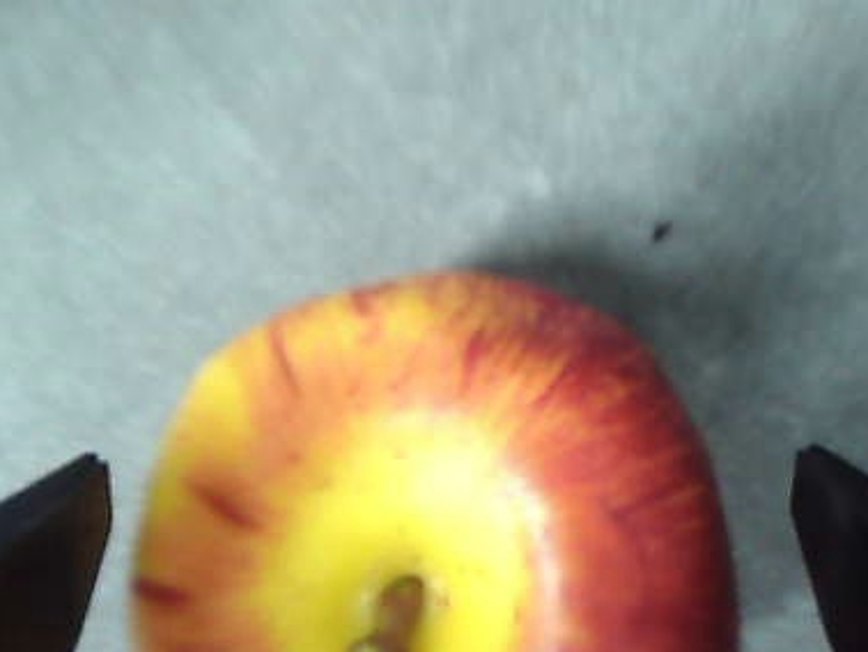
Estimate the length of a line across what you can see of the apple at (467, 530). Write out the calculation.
Real size ≈ 6.1 cm
Opposite edges: (141, 530), (724, 530)
Size in the image = 724 − 141 = 583 px
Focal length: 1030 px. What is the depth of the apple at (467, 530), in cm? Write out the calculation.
Distance = focal length × real size ÷ size in the image = 1030 × 6.1 ÷ 583 = 10.8 cm
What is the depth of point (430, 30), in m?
0.173
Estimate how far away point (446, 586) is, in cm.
10.2
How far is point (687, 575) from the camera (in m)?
0.104
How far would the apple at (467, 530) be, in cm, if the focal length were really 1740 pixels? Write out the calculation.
Distance = focal length × real size ÷ size in the image = 1740 × 6.1 ÷ 583 = 18.2 cm
